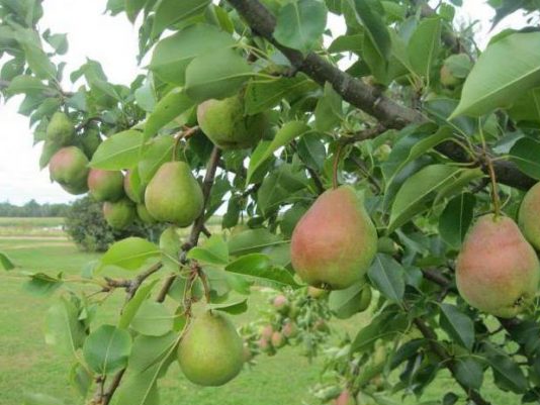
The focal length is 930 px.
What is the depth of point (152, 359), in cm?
85.4
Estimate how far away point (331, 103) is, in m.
0.785
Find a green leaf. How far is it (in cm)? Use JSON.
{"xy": [510, 71], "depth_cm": 67.3}
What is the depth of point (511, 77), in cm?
67.2
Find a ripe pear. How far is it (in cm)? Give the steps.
Pixel: (334, 240)
Edge pixels: (321, 287), (349, 186)
Size in pixels = √((349 − 321)² + (287 − 186)²) = 105 px
Actual size ≈ 9.1 cm
Depth = focal length × actual size / size in pixels = 930 × 9.1 / 105 = 80.6 cm
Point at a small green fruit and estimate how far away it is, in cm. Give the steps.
Pixel: (210, 350)
Edge pixels: (208, 386), (213, 312)
Size in pixels = √((213 − 208)² + (386 − 312)²) = 74 px
Actual size ≈ 6.8 cm
Depth = focal length × actual size / size in pixels = 930 × 6.8 / 74 = 85.5 cm
